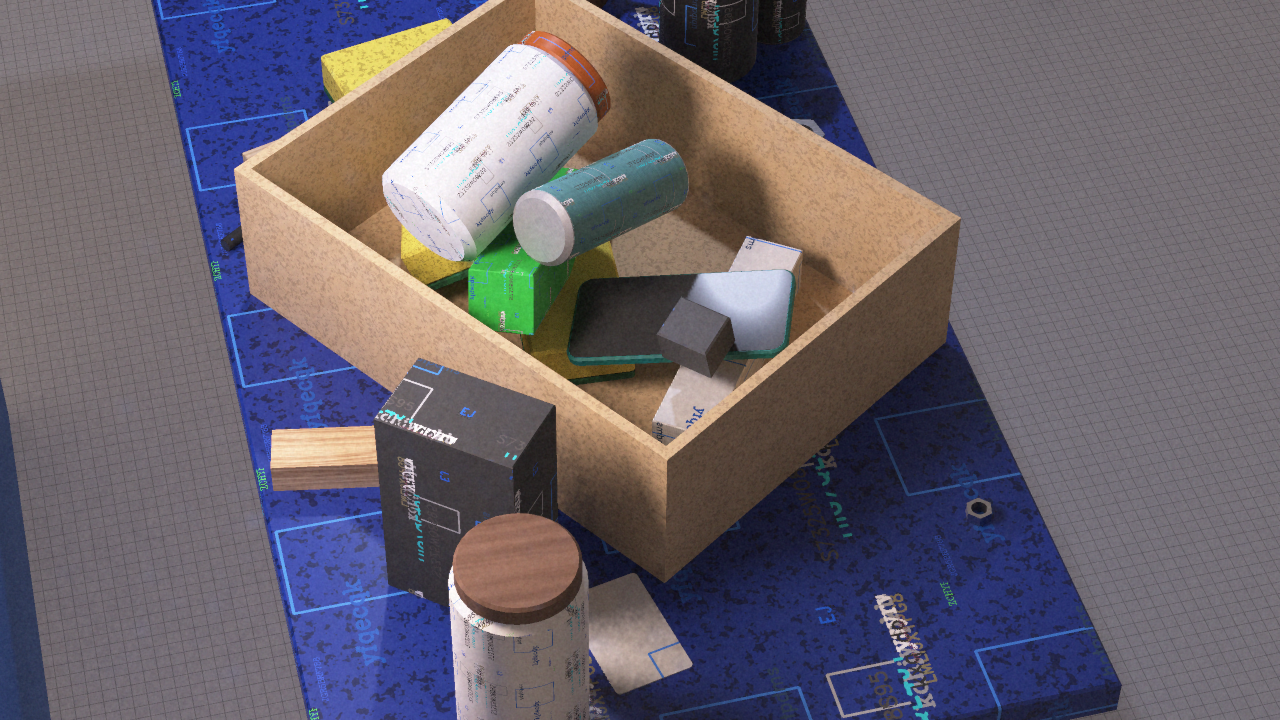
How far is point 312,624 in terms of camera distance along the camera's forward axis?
1.796 m

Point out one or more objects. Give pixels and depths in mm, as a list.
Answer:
- jar (496, 145): 1864 mm
- can (600, 201): 1866 mm

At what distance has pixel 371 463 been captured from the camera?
1862 mm

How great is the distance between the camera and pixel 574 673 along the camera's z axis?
167.4cm

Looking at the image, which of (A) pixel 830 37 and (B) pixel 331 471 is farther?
(A) pixel 830 37

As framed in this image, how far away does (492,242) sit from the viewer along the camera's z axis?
190.5 centimetres

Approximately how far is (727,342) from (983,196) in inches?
61.36

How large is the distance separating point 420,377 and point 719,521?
239mm

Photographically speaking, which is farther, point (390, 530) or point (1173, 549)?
point (1173, 549)

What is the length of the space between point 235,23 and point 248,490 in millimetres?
919

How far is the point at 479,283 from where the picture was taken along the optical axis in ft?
6.118

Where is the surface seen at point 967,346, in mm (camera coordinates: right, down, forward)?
(376, -15, 3196)

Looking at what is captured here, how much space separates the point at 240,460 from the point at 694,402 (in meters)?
1.281

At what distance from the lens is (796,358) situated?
1.805 metres

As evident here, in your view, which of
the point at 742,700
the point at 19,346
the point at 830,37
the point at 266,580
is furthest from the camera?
the point at 830,37

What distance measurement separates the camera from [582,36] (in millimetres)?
2065

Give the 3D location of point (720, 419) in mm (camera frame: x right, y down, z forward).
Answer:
(51, 38, 1764)

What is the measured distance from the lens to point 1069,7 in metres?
3.628
